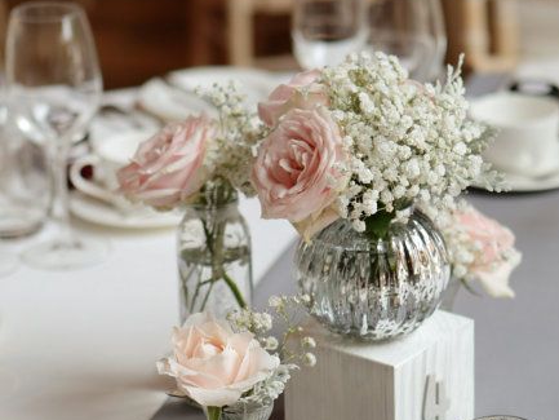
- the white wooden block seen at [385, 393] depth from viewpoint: 4.6 feet
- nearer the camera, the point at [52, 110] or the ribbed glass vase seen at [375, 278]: the ribbed glass vase seen at [375, 278]
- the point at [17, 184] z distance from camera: 6.3 feet
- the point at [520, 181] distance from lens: 6.2 feet
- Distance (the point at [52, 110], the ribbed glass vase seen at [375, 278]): 1.6 feet
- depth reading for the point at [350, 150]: 4.4 feet
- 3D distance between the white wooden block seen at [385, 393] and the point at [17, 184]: 2.0 feet
